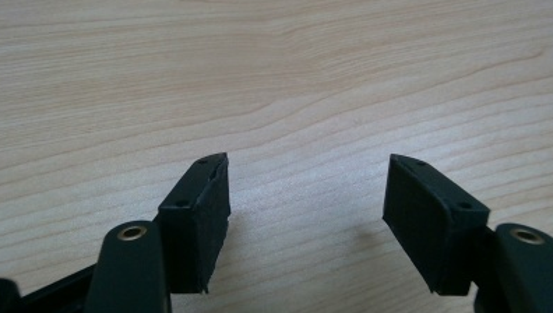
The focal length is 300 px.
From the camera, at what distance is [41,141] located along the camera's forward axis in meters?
0.13

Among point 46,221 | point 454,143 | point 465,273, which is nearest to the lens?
point 465,273

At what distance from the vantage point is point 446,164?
0.423 ft

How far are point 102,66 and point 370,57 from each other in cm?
14.1

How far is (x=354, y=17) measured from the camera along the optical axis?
0.598 ft

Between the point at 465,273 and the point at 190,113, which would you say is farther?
the point at 190,113

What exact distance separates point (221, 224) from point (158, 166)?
0.165ft

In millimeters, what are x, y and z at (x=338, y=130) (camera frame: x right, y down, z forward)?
(28, -12, 137)

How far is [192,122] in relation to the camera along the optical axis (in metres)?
0.14

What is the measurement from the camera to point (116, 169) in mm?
125

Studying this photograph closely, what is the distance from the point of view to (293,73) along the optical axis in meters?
0.16

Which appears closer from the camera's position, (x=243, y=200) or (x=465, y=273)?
(x=465, y=273)

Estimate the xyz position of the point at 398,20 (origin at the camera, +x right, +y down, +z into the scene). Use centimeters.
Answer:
(7.4, -8.2, 18.2)

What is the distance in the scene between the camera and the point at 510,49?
170mm

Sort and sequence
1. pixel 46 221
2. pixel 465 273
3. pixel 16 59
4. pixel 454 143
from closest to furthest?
pixel 465 273 → pixel 46 221 → pixel 454 143 → pixel 16 59

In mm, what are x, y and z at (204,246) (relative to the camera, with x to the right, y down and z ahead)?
(-17, 22, 73)

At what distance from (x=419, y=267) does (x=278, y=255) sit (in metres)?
0.05

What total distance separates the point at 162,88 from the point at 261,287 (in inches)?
4.07

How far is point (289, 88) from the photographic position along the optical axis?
0.15 metres

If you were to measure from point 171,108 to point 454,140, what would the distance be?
0.13 m

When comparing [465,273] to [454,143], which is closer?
[465,273]

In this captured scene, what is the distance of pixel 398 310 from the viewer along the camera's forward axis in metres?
0.10

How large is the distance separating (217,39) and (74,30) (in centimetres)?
8.1
